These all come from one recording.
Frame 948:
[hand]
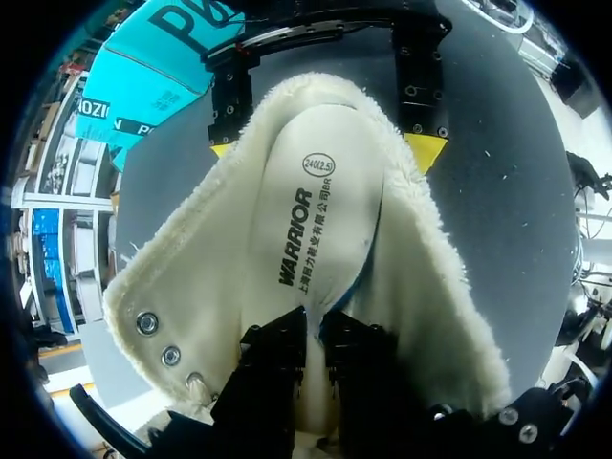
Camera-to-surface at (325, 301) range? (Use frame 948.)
About 10.4 centimetres.

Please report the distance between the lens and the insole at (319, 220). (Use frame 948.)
About 10.1 centimetres.

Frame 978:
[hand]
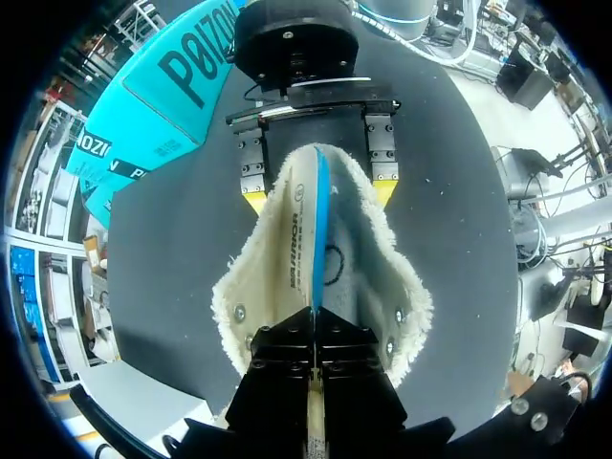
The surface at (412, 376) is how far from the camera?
About 14.6 centimetres.

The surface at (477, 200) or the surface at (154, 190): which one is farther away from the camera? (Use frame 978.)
The surface at (154, 190).

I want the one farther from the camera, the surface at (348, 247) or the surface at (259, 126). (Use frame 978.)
The surface at (348, 247).

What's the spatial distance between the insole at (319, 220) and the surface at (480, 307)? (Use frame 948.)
About 10.9 centimetres.

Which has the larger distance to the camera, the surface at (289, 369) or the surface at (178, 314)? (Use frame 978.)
The surface at (178, 314).

